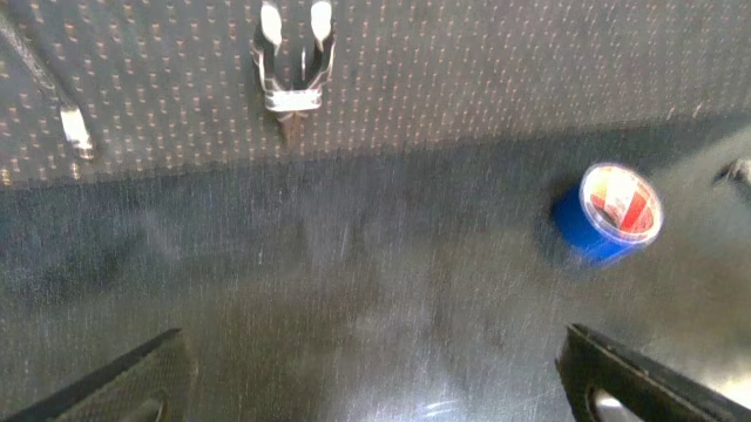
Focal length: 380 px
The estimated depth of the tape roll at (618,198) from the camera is 41.5cm.
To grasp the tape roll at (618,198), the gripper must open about 10.3cm.
